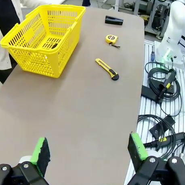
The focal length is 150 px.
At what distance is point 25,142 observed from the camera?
1.500ft

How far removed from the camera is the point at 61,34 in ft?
2.433

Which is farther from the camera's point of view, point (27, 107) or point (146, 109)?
point (146, 109)

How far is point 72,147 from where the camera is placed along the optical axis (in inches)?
18.14

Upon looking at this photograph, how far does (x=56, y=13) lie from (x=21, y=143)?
2.048ft

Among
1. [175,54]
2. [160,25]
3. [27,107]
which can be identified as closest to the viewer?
[27,107]

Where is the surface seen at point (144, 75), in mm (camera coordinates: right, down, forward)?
(311, -102, 833)

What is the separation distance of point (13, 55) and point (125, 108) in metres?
0.484

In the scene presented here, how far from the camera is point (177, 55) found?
0.856 metres

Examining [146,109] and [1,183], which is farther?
[146,109]

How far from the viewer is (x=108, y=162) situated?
439 millimetres

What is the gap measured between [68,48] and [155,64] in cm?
59.9

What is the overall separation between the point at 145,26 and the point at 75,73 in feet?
7.217

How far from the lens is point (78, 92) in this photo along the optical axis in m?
0.578

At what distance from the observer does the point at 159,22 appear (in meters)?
2.226

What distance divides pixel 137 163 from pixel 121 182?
0.377 m

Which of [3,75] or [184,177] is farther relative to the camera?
[3,75]

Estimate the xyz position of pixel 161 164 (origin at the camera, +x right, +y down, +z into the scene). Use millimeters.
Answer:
(53, 53, 92)

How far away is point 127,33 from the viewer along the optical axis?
818 millimetres

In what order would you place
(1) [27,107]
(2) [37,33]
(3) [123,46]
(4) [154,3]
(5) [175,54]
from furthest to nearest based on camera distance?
(4) [154,3] → (5) [175,54] → (3) [123,46] → (2) [37,33] → (1) [27,107]

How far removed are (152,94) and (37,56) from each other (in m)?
0.600

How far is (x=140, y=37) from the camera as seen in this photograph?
80.4cm

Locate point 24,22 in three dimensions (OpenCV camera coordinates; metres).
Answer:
(-0.301, -0.317, 0.553)
